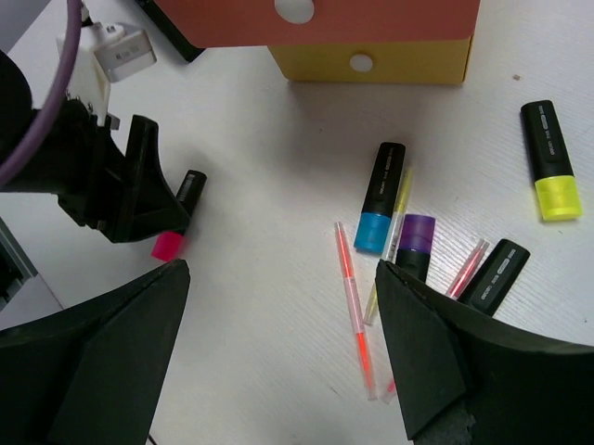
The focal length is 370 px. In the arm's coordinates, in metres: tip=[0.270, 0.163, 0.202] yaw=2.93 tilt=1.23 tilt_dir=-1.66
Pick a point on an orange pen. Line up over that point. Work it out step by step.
Orange pen: at (341, 240)
Where the gripper would land: (356, 311)
Error right in the picture ≈ -0.011 m
Error up in the picture ≈ 0.065 m
Picture right, in the arm's axes = (cos(yaw), sin(yaw)) = (cos(2.93), sin(2.93)) = (-0.978, 0.210)
Picture up, in the arm's axes = (-sin(yaw), cos(yaw)) = (-0.210, -0.978)
Move = error right × picture right + error up × picture up = -0.011 × (-0.978, 0.210) + 0.065 × (-0.210, -0.978) = (-0.003, -0.066) m
Target = tip + move = (0.270, 0.163) + (-0.003, -0.066) = (0.267, 0.097) m
Distance to move = √((-0.003)² + (-0.066)²) = 0.066 m
Lined up already (within 0.02 m)? 0.066 ≥ 0.02, so no
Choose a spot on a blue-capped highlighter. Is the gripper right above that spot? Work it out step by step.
Blue-capped highlighter: at (382, 190)
Where the gripper would land: (356, 311)
Error right in the picture ≈ 0.031 m
Error up in the picture ≈ 0.105 m
Picture right, in the arm's axes = (cos(yaw), sin(yaw)) = (cos(2.93), sin(2.93)) = (-0.978, 0.210)
Picture up, in the arm's axes = (-sin(yaw), cos(yaw)) = (-0.210, -0.978)
Move = error right × picture right + error up × picture up = 0.031 × (-0.978, 0.210) + 0.105 × (-0.210, -0.978) = (-0.052, -0.096) m
Target = tip + move = (0.270, 0.163) + (-0.052, -0.096) = (0.218, 0.067) m
Distance to move = √((-0.052)² + (-0.096)²) = 0.109 m
Lined up (within 0.02 m)? 0.109 ≥ 0.02, so no
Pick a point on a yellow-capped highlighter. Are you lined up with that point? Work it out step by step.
Yellow-capped highlighter: at (545, 144)
Where the gripper would land: (356, 311)
Error right in the picture ≈ 0.164 m
Error up in the picture ≈ 0.129 m
Picture right, in the arm's axes = (cos(yaw), sin(yaw)) = (cos(2.93), sin(2.93)) = (-0.978, 0.210)
Picture up, in the arm's axes = (-sin(yaw), cos(yaw)) = (-0.210, -0.978)
Move = error right × picture right + error up × picture up = 0.164 × (-0.978, 0.210) + 0.129 × (-0.210, -0.978) = (-0.187, -0.092) m
Target = tip + move = (0.270, 0.163) + (-0.187, -0.092) = (0.083, 0.071) m
Distance to move = √((-0.187)² + (-0.092)²) = 0.208 m
Lined up (within 0.02 m)? 0.208 ≥ 0.02, so no
